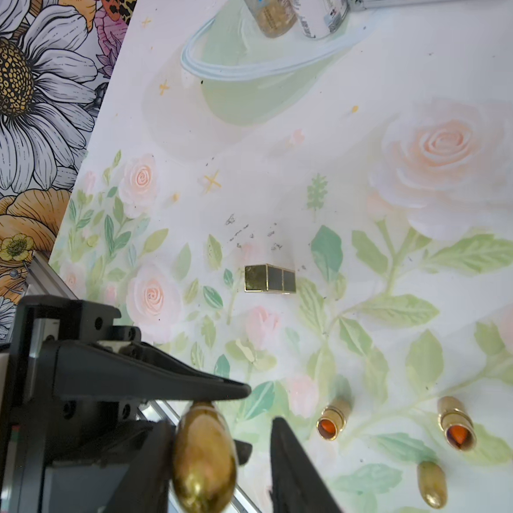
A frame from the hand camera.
(1) Sideways, where's the cap seen at (204, 455) compared to the fingertips? Tell me briefly.
Solution: Maybe 0.5 centimeters left.
